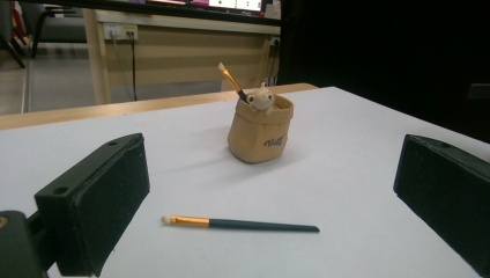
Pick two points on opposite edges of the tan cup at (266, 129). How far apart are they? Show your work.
Physical span ≈ 7.4 cm
Edges: (232, 122), (286, 134)
Apparent span = √((286 - 232)² + (134 - 122)²) = 55 px
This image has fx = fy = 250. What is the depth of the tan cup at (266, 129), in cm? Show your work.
Depth = focal length · physical span / apparent span = 250 · 7.4 / 55 = 33.6 cm
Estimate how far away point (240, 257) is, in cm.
21.1
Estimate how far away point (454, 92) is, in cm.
102.2
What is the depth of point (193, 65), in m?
1.734
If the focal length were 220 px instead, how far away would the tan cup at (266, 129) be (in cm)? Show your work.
Depth = focal length · physical span / apparent span = 220 · 7.4 / 55 = 29.6 cm
